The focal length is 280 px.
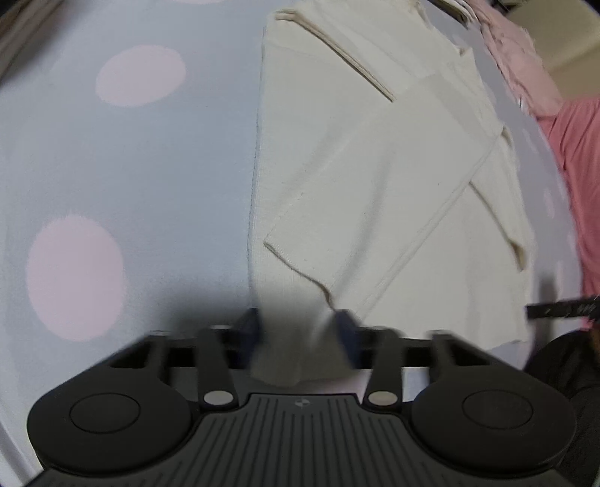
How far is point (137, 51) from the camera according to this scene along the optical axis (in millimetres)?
157

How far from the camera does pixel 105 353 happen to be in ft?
0.413

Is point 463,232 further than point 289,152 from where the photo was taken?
Yes

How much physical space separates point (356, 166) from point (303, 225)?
0.225 ft

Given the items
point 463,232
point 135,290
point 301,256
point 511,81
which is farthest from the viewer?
point 511,81

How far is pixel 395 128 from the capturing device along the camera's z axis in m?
0.234

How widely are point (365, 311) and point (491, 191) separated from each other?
0.797 ft

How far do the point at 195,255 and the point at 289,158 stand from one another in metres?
0.091

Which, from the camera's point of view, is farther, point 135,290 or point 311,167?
point 311,167

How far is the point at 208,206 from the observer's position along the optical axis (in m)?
0.163

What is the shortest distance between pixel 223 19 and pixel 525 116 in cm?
65.8

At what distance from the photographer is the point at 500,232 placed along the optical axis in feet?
0.909

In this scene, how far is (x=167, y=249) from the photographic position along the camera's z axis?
0.492 ft

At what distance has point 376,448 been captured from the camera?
1.74 inches

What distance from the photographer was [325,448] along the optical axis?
1.79 inches

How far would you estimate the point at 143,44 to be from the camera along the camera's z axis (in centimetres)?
15.9

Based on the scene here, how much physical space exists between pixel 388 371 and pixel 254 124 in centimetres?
17.6

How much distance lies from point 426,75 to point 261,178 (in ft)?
0.936

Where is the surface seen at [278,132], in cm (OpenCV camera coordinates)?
(-1.5, -8.9, 18.9)

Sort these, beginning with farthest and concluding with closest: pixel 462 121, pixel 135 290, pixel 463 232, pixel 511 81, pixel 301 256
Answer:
pixel 511 81 > pixel 462 121 > pixel 463 232 > pixel 301 256 > pixel 135 290

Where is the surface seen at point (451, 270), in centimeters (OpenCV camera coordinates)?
(13.5, 1.2, 22.9)

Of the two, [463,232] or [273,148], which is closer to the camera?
[273,148]

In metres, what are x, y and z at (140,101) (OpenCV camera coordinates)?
(-0.112, -0.110, 0.154)
